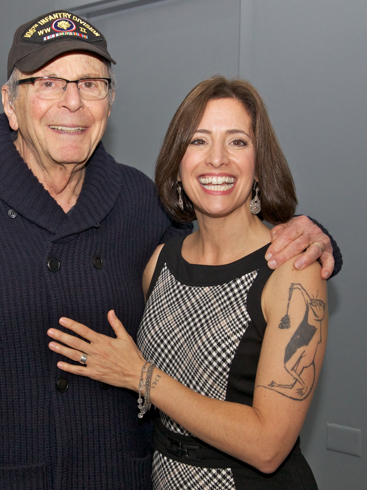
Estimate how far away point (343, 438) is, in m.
2.021
